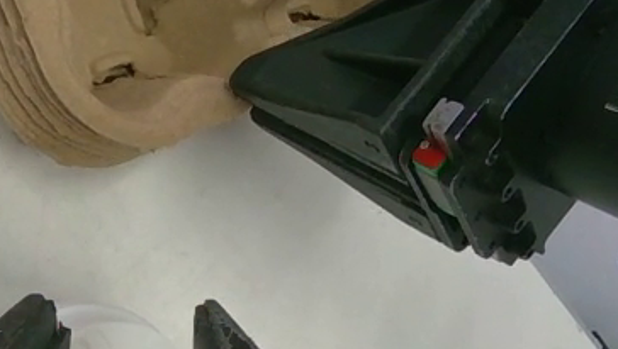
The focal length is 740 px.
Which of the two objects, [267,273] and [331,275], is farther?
[331,275]

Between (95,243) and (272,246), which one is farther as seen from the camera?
(272,246)

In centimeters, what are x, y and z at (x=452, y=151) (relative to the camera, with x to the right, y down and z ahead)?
(3.4, -0.5, 19.6)

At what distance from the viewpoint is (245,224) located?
34.8cm

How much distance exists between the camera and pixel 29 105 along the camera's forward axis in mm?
226

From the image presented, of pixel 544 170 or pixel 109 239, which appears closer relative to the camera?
pixel 544 170

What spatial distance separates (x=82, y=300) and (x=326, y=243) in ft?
0.468

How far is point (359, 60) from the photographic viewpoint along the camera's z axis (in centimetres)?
23.1

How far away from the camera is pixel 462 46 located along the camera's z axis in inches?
8.11

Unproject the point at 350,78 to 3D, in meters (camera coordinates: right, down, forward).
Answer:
(0.011, -0.029, 0.233)

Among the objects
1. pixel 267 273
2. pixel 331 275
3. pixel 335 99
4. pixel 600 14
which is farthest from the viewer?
pixel 331 275

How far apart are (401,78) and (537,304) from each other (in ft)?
1.024

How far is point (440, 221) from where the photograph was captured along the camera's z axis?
23.0 centimetres

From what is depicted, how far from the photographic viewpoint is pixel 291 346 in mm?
345

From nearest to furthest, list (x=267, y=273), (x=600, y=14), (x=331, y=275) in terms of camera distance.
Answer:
1. (x=600, y=14)
2. (x=267, y=273)
3. (x=331, y=275)

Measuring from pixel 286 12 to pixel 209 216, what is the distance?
3.87 inches

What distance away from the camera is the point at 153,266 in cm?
30.6

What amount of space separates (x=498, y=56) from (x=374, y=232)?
21.0 centimetres

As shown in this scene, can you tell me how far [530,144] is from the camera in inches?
8.08

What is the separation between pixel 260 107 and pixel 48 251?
0.100 meters

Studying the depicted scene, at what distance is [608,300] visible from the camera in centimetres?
56.6

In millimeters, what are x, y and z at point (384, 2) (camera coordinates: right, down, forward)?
(21, -52, 237)

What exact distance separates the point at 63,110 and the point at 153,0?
0.082 m
